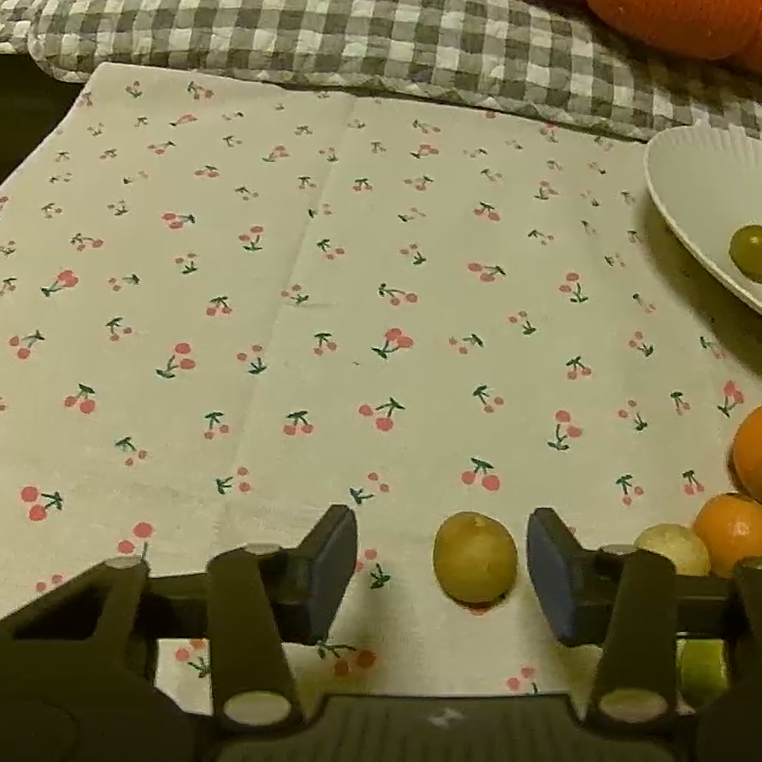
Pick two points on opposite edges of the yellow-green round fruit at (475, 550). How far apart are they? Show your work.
Actual size ≈ 2.9 cm
Opposite edges: (475, 512), (475, 604)
Apparent size = 604 - 512 = 92 px
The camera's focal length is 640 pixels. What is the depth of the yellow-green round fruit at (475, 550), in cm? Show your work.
Distance from the camera = focal length × actual size / apparent size = 640 × 2.9 / 92 = 20.2 cm
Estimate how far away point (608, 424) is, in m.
0.25
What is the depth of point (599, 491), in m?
0.23
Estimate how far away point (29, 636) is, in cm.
6.8
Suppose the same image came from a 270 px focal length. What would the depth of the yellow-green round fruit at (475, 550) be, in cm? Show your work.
Distance from the camera = focal length × actual size / apparent size = 270 × 2.9 / 92 = 8.5 cm
